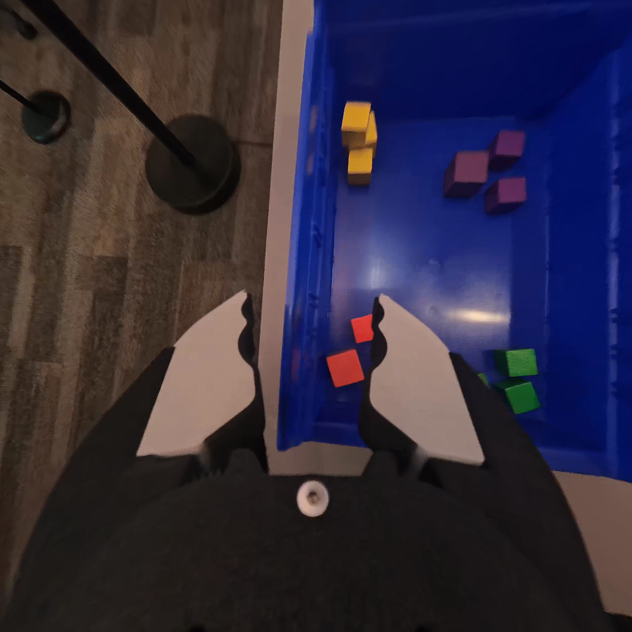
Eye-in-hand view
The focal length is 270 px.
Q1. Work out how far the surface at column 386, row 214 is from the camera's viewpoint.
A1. 24.5 cm.

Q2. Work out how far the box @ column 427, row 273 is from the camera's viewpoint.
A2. 23.7 cm.

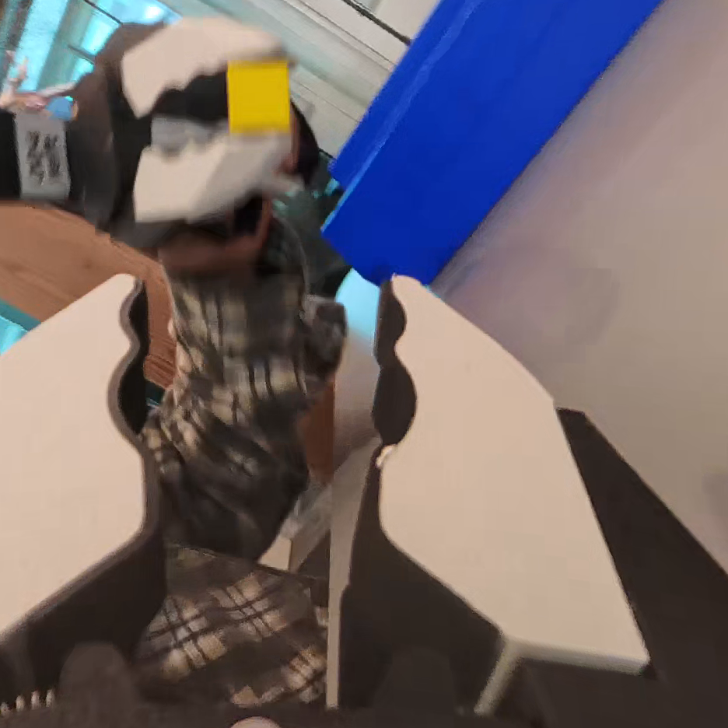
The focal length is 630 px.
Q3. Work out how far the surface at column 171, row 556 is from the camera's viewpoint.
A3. 41.4 cm.

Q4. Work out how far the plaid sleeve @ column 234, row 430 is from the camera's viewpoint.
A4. 44.7 cm.

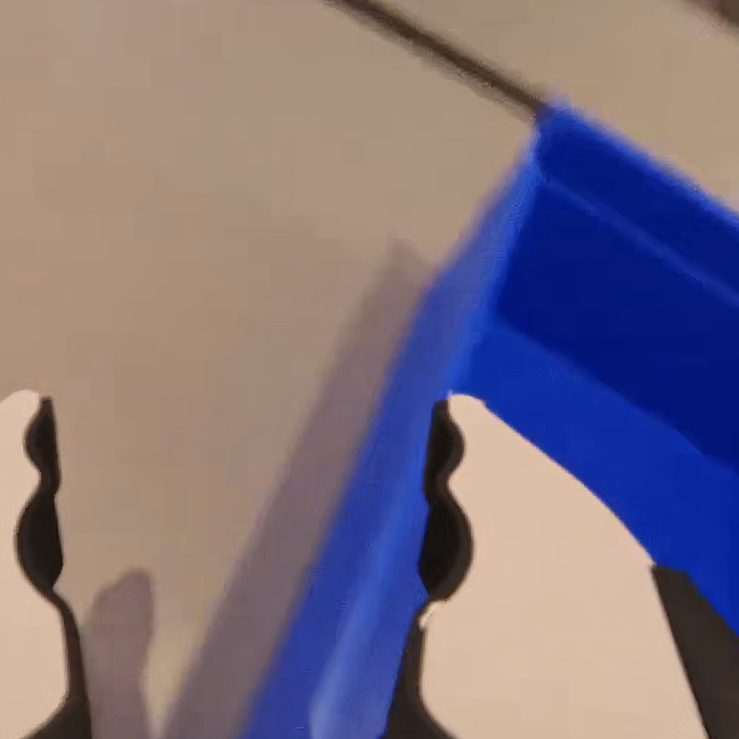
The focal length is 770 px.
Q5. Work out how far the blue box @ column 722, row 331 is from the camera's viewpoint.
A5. 36.0 cm.

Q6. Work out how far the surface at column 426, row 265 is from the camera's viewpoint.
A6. 39.0 cm.

